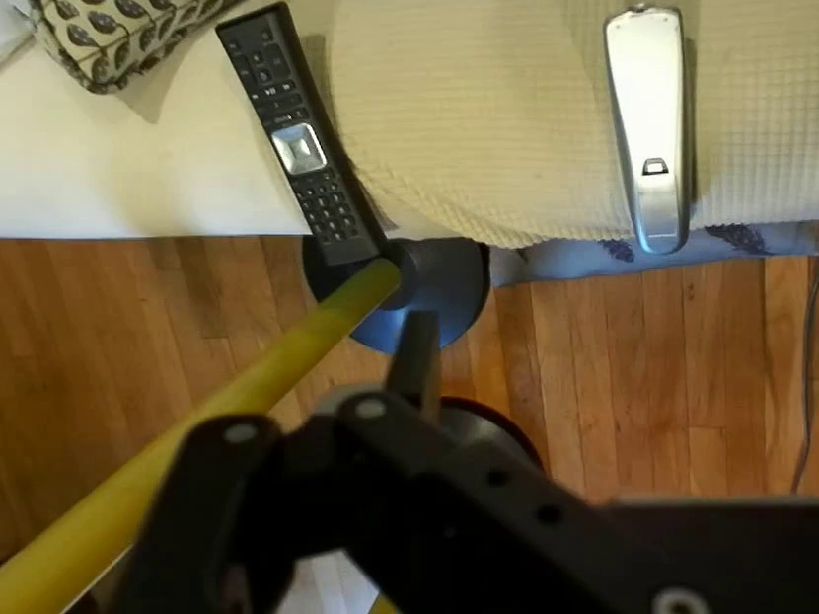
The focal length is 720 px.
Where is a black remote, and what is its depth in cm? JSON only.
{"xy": [259, 38], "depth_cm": 47.6}
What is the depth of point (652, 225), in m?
0.484
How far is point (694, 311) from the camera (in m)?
1.163
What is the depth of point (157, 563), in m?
0.083
